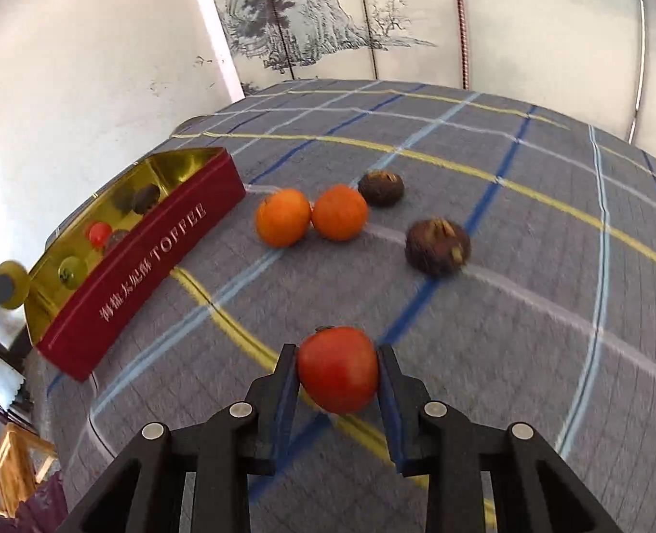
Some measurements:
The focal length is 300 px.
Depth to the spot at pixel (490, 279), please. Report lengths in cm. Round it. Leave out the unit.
15

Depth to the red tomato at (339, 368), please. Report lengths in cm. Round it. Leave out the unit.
10

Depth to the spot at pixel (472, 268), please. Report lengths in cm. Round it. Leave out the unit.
16

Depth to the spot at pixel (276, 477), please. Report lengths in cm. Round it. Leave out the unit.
10

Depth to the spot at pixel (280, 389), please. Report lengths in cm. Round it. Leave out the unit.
9

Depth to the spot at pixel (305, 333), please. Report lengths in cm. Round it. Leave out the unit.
15

